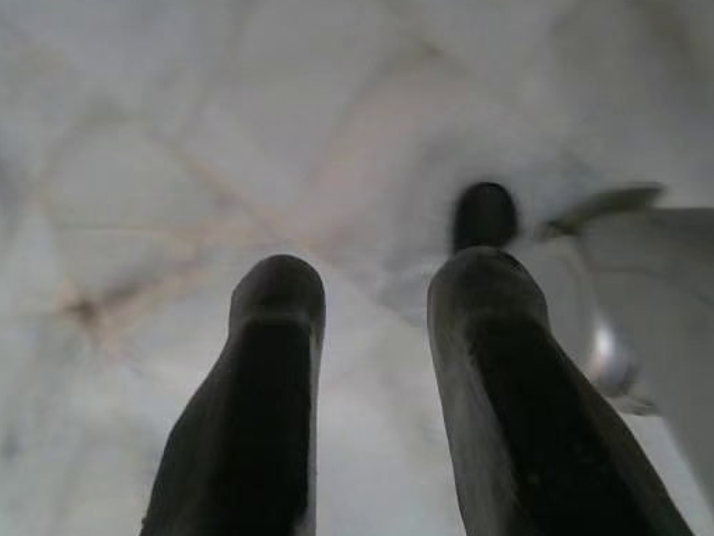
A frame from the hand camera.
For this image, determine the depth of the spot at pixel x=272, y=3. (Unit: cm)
57.2

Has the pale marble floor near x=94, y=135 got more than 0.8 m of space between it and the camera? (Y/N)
N

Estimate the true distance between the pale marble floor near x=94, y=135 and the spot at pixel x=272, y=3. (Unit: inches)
9.3

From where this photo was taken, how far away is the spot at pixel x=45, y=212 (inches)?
25.4

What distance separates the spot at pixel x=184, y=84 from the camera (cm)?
59.8

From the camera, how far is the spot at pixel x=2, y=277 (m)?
0.671

